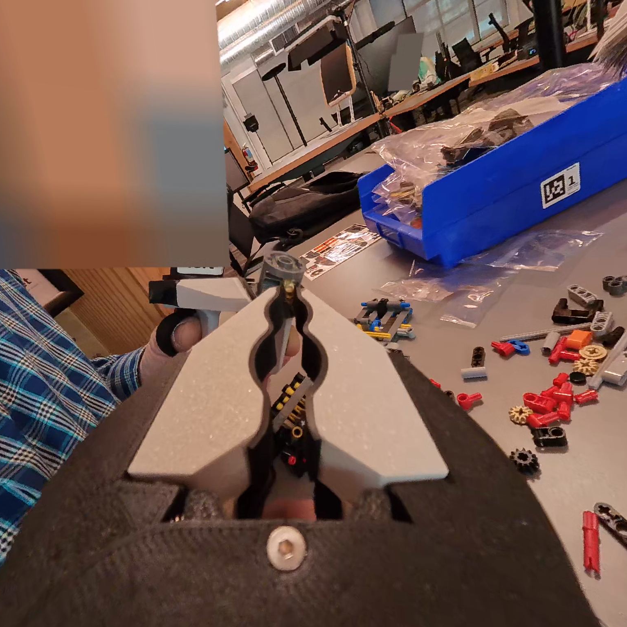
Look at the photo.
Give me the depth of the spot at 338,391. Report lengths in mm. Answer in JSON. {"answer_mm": 82}
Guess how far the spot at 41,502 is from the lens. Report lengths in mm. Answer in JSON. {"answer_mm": 55}
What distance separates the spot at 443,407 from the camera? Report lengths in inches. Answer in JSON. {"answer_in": 3.2}
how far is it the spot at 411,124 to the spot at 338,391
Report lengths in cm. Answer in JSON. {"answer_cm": 563.0}
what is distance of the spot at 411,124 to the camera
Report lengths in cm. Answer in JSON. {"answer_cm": 483.9}
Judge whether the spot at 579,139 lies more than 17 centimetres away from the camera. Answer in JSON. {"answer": true}
